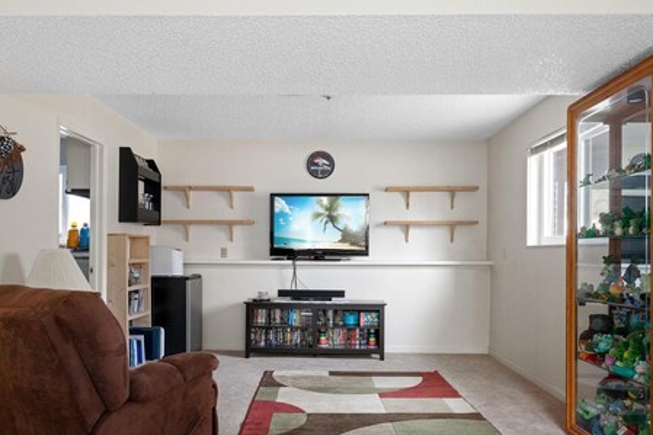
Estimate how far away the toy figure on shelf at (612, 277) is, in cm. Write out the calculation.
Opposite edges: (613, 255), (606, 295)
Physical size ~ 22.7 cm
Size in pixels = sqrt((613 - 606)**2 + (295 - 255)**2) = 41 px
Focal length ~ 500 px
Depth = focal length * physical size / size in pixels = 500 * 22.7 / 41 = 276.8 cm
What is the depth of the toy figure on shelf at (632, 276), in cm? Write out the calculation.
Opposite edges: (637, 263), (625, 288)
Physical size ~ 14.3 cm
Size in pixels = sqrt((637 - 625)**2 + (288 - 263)**2) = 28 px
Depth = focal length * physical size / size in pixels = 500 * 14.3 / 28 = 255.4 cm
